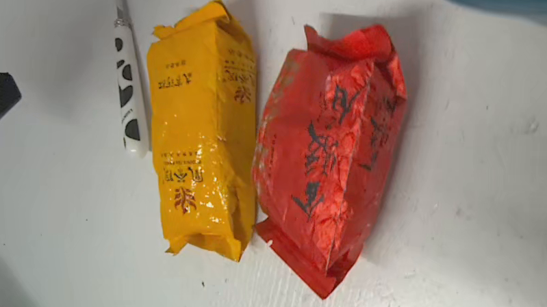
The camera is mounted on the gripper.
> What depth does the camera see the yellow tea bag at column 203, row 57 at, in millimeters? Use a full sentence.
The range from the camera to the yellow tea bag at column 203, row 57 is 209 mm.
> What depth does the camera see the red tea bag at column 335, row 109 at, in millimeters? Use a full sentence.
The range from the camera to the red tea bag at column 335, row 109 is 165 mm.
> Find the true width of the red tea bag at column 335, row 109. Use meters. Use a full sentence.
The span of the red tea bag at column 335, row 109 from edge to edge is 0.054 m.
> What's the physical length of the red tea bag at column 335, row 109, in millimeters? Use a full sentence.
Physically, the red tea bag at column 335, row 109 is about 88 mm in length.
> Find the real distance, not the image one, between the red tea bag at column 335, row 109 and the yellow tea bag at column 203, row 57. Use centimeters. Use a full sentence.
The distance of the red tea bag at column 335, row 109 from the yellow tea bag at column 203, row 57 is about 7.7 cm.
